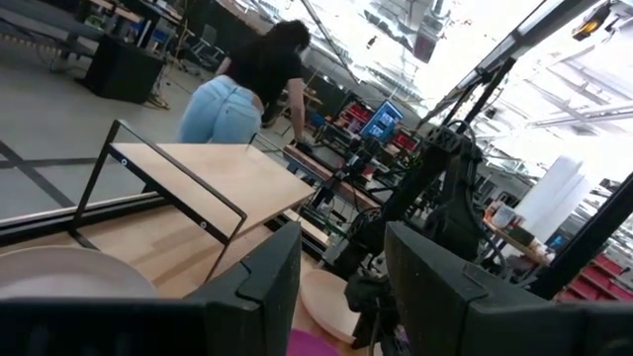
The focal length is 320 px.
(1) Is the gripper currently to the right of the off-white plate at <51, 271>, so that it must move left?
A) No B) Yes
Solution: B
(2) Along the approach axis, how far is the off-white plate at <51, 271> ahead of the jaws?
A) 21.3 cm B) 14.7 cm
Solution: A
